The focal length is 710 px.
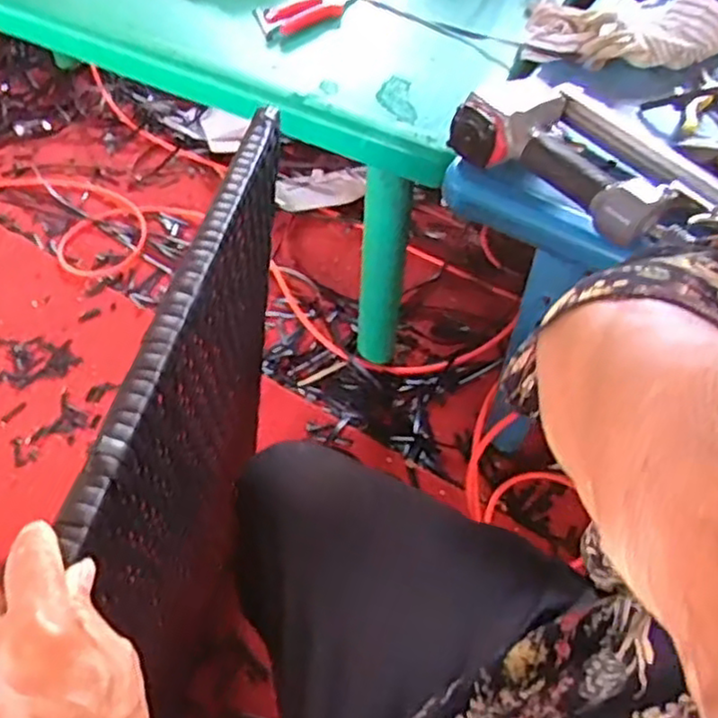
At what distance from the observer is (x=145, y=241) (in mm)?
1343

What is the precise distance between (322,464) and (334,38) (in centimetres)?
55.1

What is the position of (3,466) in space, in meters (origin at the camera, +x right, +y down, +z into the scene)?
(-0.519, 0.157, 1.027)

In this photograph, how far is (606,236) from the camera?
0.621 metres

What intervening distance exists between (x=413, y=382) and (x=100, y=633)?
0.902 metres

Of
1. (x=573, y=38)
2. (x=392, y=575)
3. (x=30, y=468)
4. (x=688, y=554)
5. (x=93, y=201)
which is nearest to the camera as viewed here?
(x=688, y=554)

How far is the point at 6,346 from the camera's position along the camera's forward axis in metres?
1.164

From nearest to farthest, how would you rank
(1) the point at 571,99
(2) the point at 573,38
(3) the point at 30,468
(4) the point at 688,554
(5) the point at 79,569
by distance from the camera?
1. (4) the point at 688,554
2. (5) the point at 79,569
3. (1) the point at 571,99
4. (2) the point at 573,38
5. (3) the point at 30,468

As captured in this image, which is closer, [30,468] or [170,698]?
[170,698]

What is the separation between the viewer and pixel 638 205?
0.597 metres

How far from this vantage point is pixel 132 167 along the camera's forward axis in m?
1.502

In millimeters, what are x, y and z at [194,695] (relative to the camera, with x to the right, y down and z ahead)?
(-195, 397, 850)

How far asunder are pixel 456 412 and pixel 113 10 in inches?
29.23

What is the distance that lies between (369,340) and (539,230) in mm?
560

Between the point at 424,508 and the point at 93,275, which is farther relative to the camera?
the point at 93,275

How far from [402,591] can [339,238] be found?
94.6 cm

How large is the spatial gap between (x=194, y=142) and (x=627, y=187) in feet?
3.821

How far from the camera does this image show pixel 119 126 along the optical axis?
1.588 meters

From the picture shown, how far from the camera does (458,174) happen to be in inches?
27.05

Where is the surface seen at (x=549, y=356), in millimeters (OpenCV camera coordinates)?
(63, -1, 237)

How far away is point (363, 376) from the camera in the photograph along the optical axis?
1144 millimetres

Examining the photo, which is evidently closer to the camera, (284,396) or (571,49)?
(571,49)

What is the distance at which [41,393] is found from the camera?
3.635ft
